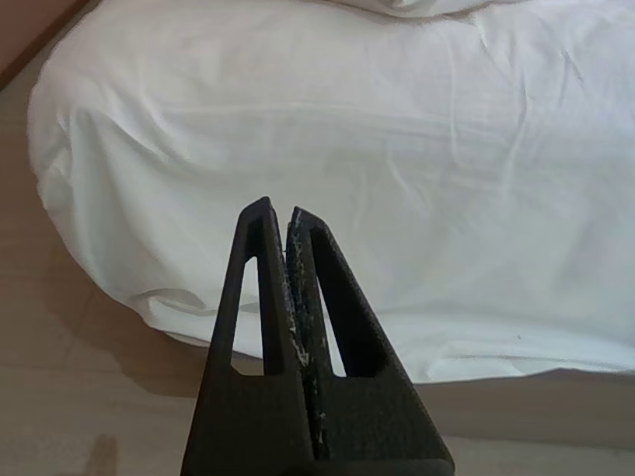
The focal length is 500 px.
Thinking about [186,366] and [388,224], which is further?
[186,366]

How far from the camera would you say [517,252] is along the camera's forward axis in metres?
0.454

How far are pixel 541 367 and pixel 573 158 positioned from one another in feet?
0.669

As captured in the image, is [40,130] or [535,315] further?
[535,315]

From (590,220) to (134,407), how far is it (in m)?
0.648

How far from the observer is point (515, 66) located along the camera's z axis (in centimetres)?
41.0

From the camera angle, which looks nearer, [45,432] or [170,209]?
[170,209]

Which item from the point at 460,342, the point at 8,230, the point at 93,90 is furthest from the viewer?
the point at 8,230

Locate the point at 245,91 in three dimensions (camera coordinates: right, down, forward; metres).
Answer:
(-0.058, -0.116, 0.395)

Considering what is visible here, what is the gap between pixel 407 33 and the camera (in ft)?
1.394

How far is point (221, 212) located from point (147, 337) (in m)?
0.503

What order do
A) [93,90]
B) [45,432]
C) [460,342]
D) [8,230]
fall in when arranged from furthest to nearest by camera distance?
[8,230], [45,432], [460,342], [93,90]

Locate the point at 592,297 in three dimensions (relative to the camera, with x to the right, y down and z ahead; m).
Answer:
(0.241, 0.054, 0.484)

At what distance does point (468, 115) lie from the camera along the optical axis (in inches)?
15.47

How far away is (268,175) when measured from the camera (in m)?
0.409

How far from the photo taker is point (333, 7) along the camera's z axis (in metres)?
0.447

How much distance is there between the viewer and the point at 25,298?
0.871m

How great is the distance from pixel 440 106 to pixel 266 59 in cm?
14.0

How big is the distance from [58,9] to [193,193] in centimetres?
177.8

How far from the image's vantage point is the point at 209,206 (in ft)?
1.380

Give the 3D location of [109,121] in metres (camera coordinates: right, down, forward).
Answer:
(-0.167, -0.094, 0.386)

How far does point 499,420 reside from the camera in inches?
29.10

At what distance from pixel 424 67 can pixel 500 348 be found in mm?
270
